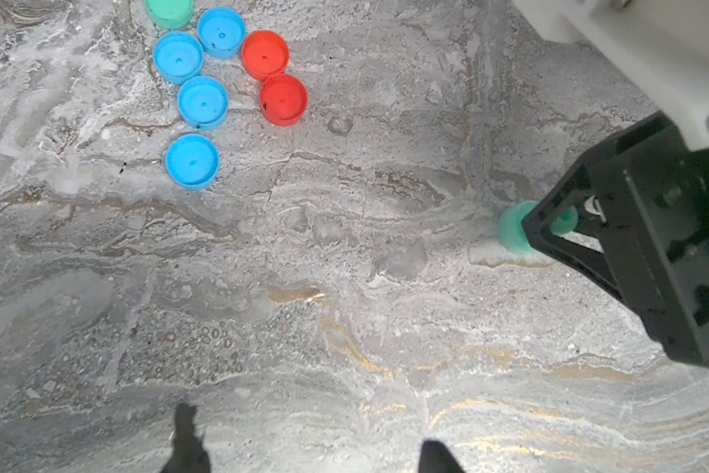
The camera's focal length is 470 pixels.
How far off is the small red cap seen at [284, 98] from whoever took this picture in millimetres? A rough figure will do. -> approximately 254 millimeters
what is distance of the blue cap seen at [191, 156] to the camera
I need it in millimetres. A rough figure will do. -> approximately 240 millimeters
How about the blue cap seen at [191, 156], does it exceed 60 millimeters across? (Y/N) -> N
